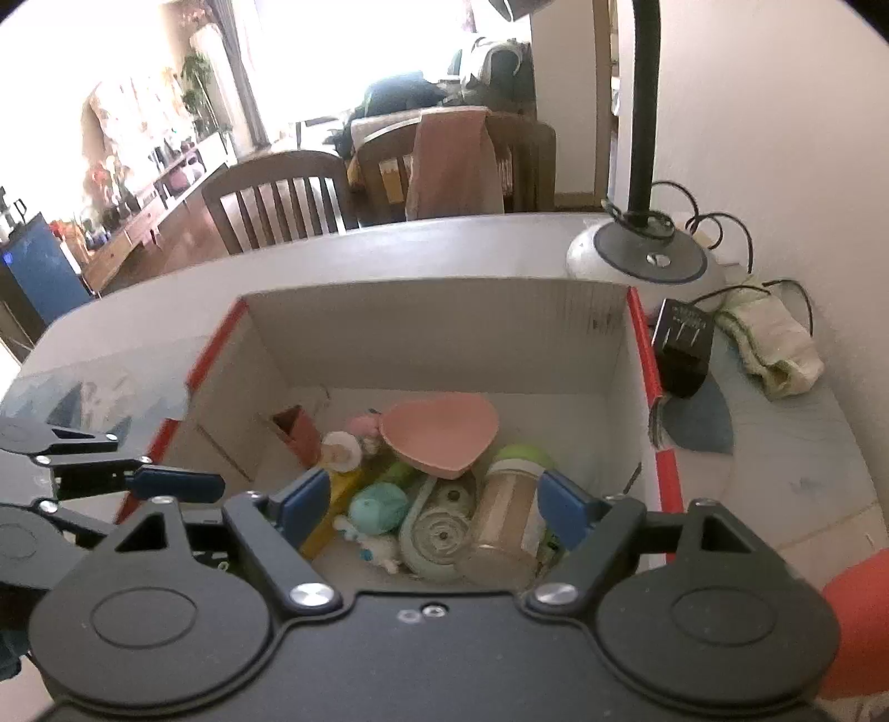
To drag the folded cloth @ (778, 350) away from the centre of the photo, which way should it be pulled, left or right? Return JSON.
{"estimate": "right"}

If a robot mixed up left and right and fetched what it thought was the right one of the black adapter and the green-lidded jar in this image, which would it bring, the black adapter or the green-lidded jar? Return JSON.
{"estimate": "the green-lidded jar"}

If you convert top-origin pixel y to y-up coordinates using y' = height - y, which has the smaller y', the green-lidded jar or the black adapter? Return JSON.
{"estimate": "the green-lidded jar"}

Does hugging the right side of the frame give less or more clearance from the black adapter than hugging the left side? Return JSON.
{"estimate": "less"}

